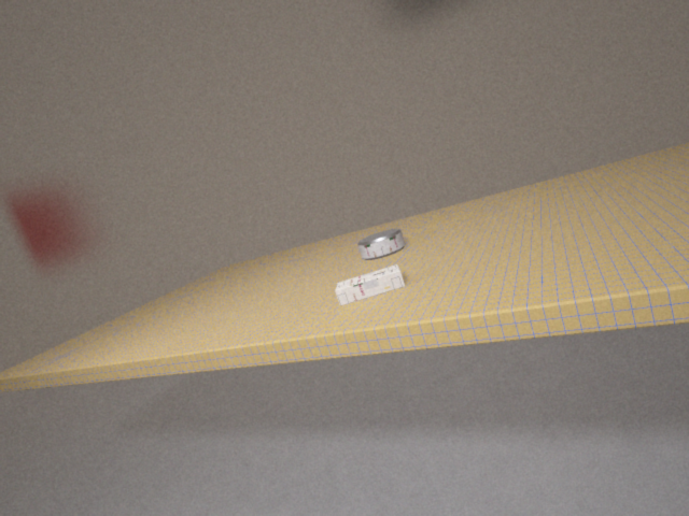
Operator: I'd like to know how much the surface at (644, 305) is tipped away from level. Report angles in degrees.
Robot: 90°.
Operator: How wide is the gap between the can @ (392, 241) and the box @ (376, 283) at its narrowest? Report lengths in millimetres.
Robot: 179 millimetres.
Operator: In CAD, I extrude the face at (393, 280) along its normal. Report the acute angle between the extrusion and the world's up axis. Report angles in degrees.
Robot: 89°.
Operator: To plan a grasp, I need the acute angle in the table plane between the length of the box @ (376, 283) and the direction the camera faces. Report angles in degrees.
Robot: 84°.
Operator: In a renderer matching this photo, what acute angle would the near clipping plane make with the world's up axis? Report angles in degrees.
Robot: 10°.
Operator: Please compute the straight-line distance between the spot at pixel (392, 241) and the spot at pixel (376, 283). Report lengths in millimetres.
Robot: 225 millimetres.
